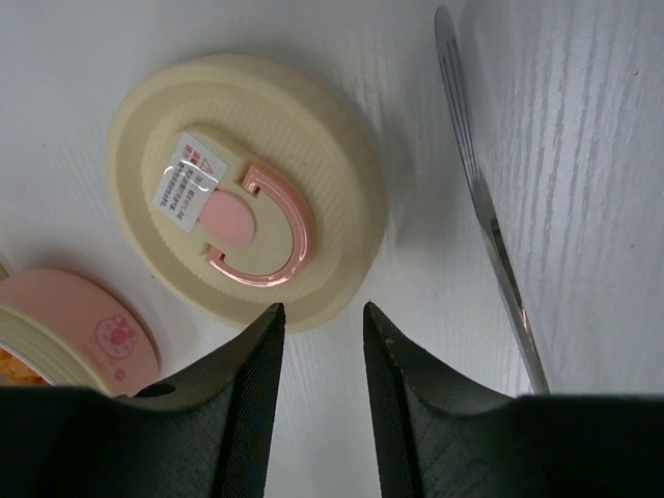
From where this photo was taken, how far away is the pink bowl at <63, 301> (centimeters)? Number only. 21.6
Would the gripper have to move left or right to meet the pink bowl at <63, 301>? left
